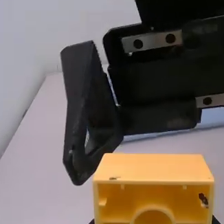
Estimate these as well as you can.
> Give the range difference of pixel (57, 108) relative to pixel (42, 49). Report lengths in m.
-0.179 m
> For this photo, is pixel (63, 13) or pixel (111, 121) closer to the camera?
Pixel (111, 121)
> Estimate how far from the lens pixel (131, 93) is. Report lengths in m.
0.177 m
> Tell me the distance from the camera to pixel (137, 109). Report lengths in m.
0.175 m
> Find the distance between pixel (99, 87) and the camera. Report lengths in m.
0.154 m
